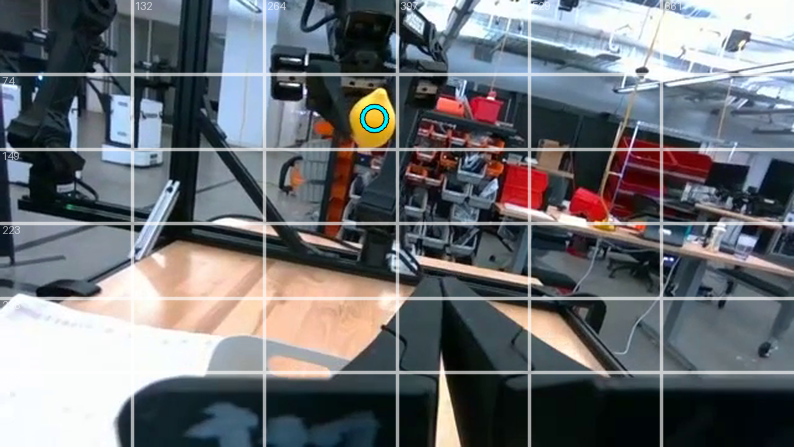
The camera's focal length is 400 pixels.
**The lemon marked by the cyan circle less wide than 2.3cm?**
no

